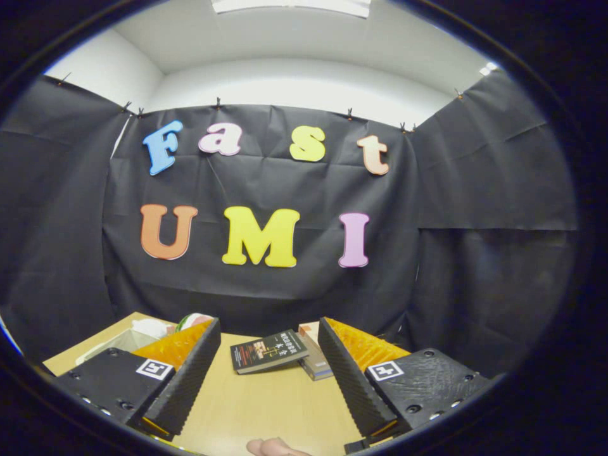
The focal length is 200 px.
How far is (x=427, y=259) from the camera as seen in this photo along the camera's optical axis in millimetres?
962

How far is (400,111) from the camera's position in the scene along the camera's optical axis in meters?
1.305

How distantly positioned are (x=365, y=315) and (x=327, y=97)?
1.697m

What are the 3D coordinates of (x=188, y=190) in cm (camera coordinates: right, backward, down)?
(-60.6, -94.3, -23.6)

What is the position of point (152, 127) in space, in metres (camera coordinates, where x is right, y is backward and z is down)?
(-0.971, -0.911, -0.792)

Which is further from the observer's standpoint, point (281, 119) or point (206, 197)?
point (281, 119)

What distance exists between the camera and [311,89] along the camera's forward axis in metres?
1.216

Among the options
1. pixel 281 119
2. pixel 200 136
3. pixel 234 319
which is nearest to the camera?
pixel 234 319

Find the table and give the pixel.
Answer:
(272, 399)

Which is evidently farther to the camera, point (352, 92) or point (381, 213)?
point (352, 92)

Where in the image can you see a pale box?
[109,341]

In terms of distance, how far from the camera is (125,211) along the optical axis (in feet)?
2.712

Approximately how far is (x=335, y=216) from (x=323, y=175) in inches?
10.67

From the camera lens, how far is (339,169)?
1.104 m

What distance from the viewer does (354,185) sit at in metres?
1.094

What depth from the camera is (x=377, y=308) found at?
1.005 meters

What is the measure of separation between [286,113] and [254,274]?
1.137m

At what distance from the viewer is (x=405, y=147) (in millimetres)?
1177

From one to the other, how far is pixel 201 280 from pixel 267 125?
1.080 m
